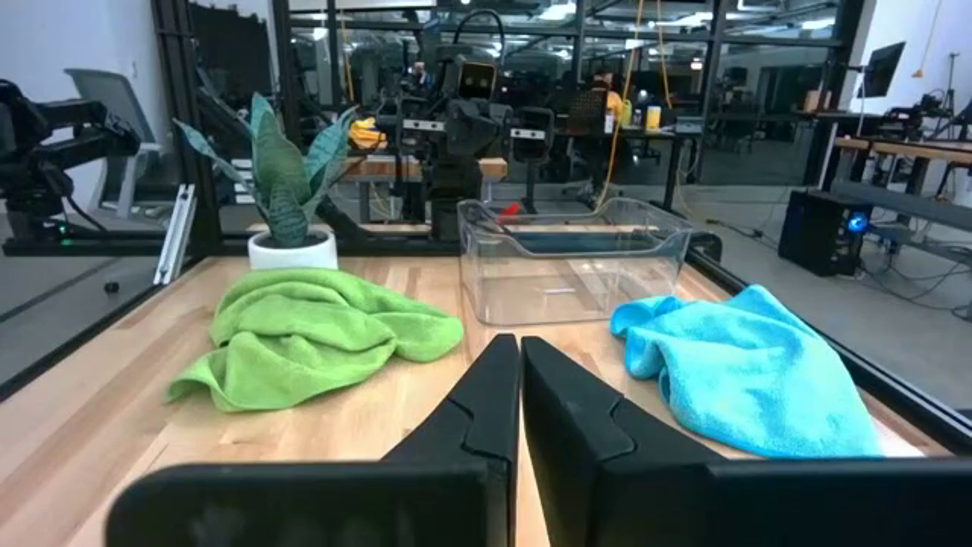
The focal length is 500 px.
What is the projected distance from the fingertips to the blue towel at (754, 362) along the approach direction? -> 11.1 inches
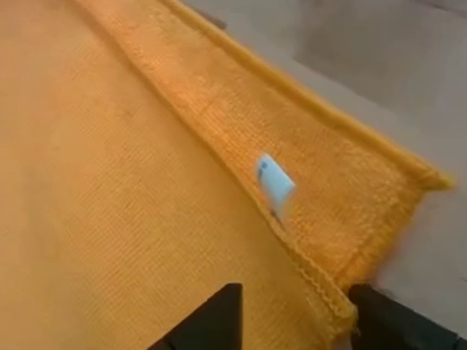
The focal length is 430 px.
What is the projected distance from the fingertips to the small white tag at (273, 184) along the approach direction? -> 1.2 inches
